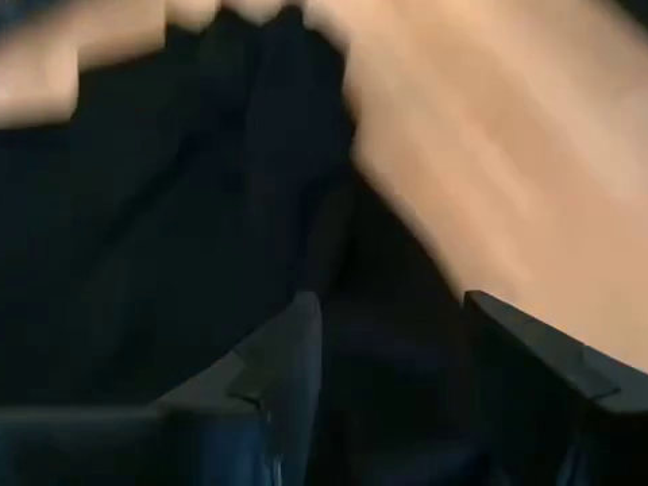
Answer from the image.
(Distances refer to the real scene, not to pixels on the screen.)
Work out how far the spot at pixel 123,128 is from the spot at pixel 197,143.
2.9 in.

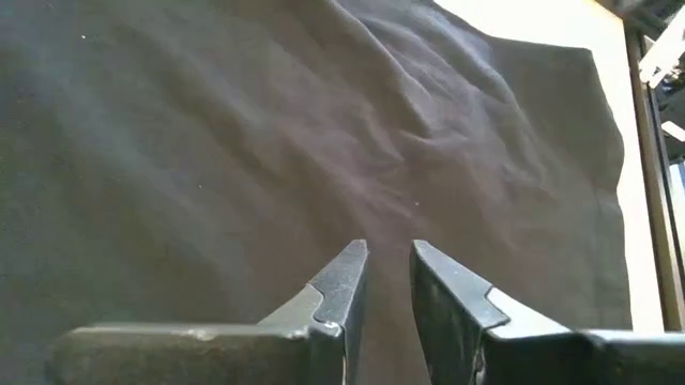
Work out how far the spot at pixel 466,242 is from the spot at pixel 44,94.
8.2 in.

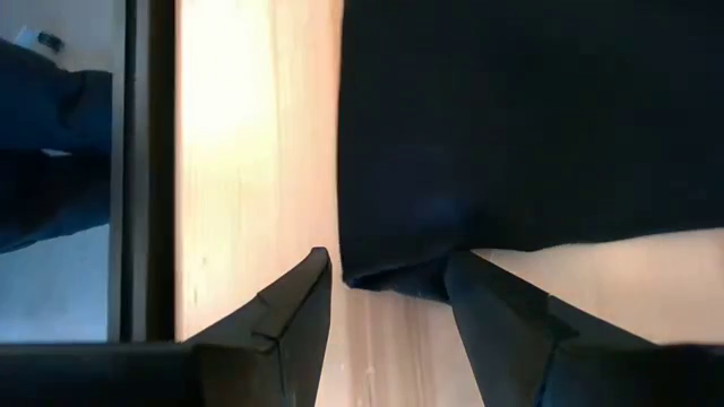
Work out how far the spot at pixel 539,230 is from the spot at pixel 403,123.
2.0 in.

